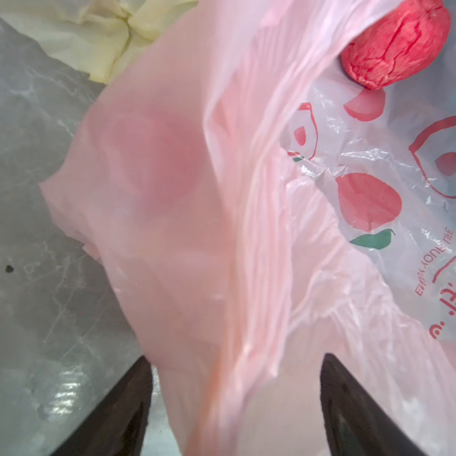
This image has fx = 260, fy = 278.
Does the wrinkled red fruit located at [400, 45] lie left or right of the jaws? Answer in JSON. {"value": "right"}
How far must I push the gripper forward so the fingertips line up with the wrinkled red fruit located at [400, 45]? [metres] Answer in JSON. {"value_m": 0.160}
